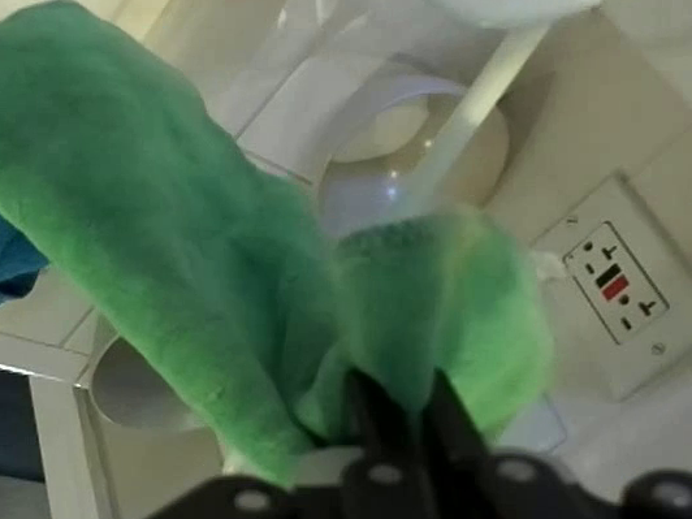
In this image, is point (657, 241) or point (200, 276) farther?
point (657, 241)

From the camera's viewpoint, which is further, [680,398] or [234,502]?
[680,398]

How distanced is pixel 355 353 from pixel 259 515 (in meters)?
0.051

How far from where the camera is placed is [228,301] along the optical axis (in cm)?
17.4

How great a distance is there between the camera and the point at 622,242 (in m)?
0.581

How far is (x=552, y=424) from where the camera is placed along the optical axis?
22.58 inches

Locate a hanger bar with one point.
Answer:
(466, 113)

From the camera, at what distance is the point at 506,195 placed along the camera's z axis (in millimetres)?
652

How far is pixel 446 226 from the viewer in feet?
0.547

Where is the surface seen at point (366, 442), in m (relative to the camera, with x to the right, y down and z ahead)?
(0.003, 0.027, 0.140)

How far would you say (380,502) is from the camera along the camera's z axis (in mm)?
119

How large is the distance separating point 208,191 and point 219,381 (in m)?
0.039

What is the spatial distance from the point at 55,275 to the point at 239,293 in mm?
492

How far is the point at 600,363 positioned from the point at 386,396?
434 mm

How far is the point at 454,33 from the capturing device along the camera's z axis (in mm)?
596

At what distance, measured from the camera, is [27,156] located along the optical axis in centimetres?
17.8

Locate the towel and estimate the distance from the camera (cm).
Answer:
(160, 191), 17.9 cm

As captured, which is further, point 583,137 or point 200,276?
point 583,137

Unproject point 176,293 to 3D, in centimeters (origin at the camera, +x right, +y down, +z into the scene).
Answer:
(-3.1, 0.6, 17.1)
